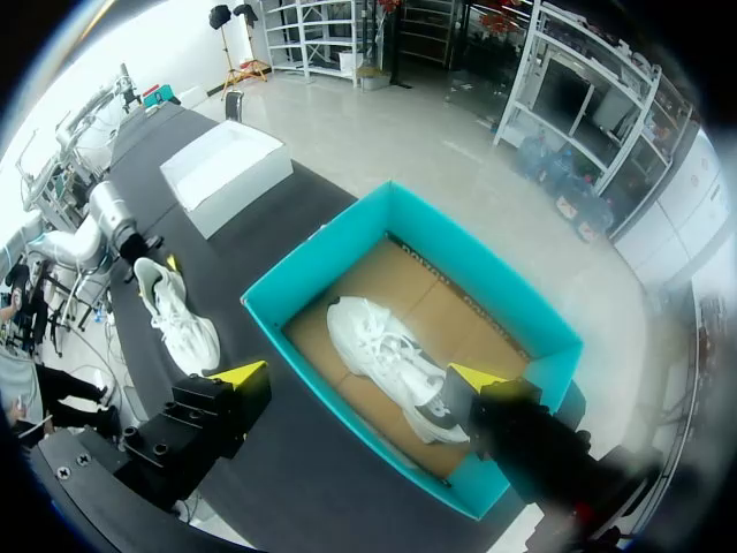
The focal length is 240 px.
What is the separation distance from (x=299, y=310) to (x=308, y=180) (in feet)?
1.148

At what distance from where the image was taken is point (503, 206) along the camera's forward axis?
1.584 m

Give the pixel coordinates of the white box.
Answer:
(225, 173)

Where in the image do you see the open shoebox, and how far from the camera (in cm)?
[334,264], 40.7 cm

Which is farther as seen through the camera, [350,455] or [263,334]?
[263,334]

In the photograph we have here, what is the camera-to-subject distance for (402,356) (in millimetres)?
307

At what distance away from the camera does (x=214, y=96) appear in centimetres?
290.1

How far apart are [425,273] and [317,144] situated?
6.418ft

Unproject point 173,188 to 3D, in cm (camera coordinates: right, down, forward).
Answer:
(-48.8, -23.8, 46.2)

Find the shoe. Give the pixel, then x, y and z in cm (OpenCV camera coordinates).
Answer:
(177, 318), at (-31.9, 6.8, 33.4)

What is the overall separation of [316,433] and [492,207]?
180.7 centimetres

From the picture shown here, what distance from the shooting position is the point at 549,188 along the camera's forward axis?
1644 mm

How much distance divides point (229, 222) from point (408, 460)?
2.035 ft

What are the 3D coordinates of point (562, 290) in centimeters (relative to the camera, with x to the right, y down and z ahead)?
(142.3, 8.1, 127.3)

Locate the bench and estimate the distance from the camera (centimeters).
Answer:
[311, 472], 30.1 centimeters

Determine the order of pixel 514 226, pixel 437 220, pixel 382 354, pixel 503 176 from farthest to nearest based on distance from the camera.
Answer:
pixel 503 176, pixel 514 226, pixel 437 220, pixel 382 354

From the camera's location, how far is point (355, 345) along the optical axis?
12.83 inches

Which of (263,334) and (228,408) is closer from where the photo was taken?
(228,408)

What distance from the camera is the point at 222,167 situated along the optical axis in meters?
0.627

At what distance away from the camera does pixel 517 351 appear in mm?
375

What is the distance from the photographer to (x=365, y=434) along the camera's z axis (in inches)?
8.24
